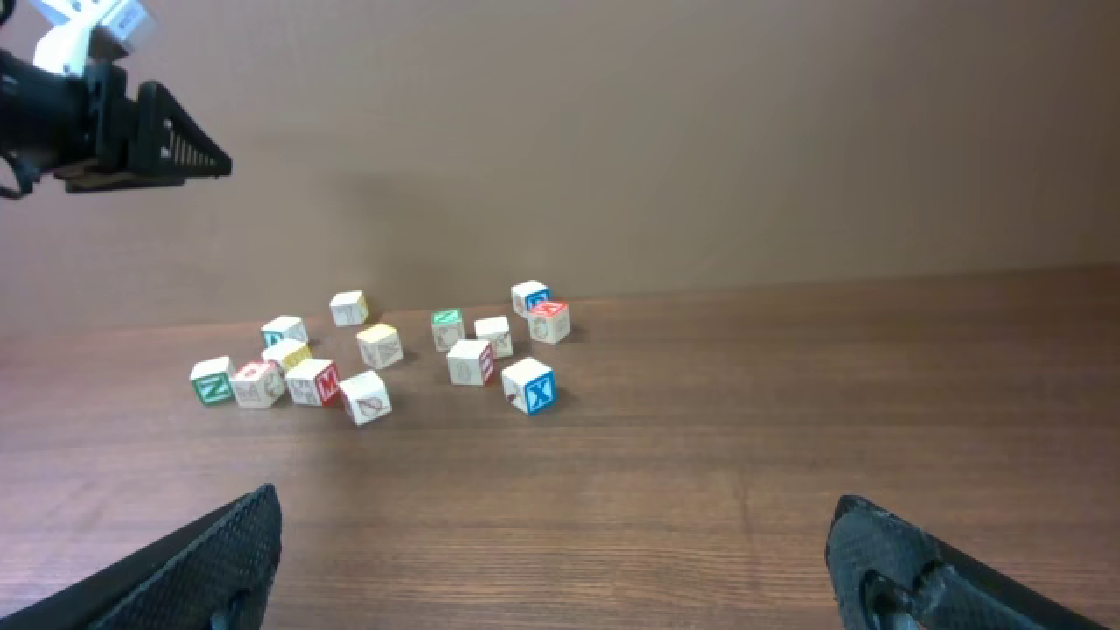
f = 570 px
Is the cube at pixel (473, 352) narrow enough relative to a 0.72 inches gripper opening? Nope
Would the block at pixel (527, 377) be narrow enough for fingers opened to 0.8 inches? Nope
